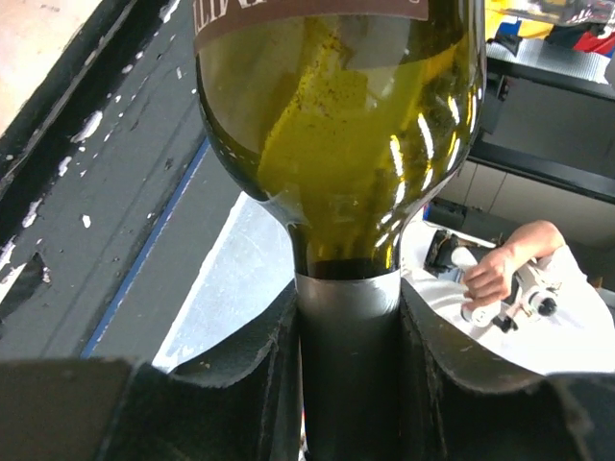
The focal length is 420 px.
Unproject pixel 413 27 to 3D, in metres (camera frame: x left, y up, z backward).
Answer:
(-0.022, 0.041, -0.082)

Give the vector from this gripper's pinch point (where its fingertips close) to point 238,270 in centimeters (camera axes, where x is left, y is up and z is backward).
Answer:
(6.6, -1.0, -16.8)

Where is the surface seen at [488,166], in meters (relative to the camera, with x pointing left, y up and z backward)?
(-1.869, 0.661, -4.106)

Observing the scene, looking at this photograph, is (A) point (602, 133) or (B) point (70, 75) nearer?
(B) point (70, 75)

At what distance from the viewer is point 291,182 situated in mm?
92

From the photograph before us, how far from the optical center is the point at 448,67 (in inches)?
3.41

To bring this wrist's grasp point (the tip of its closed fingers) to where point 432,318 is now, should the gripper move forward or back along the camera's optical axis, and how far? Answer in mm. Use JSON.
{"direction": "back", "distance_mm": 49}

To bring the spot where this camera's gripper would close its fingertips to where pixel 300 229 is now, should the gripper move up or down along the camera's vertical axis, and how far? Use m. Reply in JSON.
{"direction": "up", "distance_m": 0.020}

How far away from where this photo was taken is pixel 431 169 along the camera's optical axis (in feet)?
0.303

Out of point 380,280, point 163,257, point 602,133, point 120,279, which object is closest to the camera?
point 380,280

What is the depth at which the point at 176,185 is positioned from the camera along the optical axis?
0.225 m

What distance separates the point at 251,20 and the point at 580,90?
5235mm

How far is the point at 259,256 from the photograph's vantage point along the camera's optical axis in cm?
34.1

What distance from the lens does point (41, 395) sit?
0.114 ft

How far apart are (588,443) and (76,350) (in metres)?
0.216

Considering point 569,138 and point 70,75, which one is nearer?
point 70,75

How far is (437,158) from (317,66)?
0.109ft

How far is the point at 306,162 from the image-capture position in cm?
8.8

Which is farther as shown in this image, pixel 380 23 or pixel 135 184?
pixel 135 184

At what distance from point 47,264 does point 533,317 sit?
888 mm

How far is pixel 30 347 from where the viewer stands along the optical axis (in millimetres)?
180

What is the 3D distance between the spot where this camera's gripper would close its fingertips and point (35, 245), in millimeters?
120

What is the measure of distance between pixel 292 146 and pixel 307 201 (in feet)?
0.043

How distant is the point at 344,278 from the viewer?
102 millimetres

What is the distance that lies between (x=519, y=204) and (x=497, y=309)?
3.996 m

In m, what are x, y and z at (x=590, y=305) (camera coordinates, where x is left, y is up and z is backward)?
(-0.620, -0.165, -0.845)

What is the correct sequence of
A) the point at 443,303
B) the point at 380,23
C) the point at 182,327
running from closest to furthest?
the point at 380,23 → the point at 182,327 → the point at 443,303
